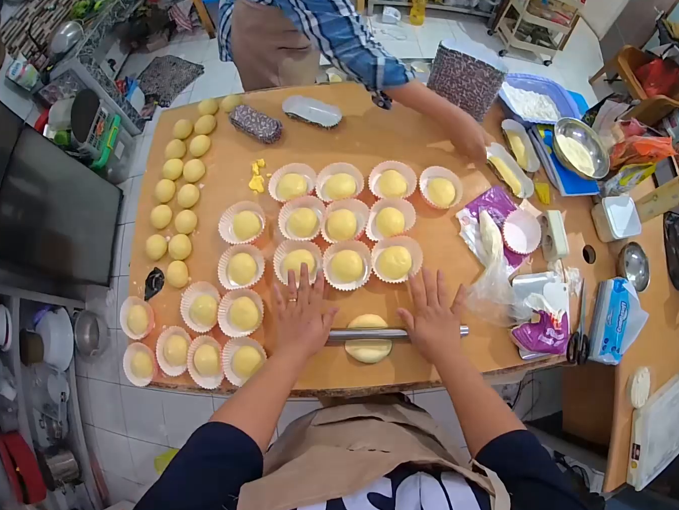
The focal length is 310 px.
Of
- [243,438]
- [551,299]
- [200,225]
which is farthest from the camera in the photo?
[200,225]

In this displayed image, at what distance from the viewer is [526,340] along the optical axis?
1.575 feet

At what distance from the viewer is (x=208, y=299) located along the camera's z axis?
55.4cm

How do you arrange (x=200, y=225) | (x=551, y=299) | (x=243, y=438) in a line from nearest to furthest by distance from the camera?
(x=243, y=438)
(x=551, y=299)
(x=200, y=225)

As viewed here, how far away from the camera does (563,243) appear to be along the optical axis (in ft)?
1.736

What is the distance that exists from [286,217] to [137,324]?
1.326 feet

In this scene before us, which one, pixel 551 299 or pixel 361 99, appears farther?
pixel 361 99

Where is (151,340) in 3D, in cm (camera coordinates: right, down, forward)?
(-39.3, 17.2, 54.0)

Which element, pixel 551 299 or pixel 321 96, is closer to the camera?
pixel 551 299

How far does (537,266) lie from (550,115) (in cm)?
42.5

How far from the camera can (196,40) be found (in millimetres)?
1757

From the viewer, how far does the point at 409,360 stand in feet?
1.797

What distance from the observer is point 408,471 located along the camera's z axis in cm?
23.3

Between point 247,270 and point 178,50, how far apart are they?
2389mm

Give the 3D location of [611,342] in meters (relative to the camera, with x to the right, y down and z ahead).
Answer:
(0.584, 0.183, 0.452)

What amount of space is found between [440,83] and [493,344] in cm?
56.5

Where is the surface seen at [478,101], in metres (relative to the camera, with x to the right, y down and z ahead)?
(0.302, -0.341, 0.571)

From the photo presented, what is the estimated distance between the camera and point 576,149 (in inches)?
22.49

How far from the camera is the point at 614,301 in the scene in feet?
1.562

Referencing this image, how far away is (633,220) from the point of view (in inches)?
20.71

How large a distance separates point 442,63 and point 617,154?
49.5 cm

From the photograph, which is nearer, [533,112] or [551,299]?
[551,299]

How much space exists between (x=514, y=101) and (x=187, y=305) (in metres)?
0.934
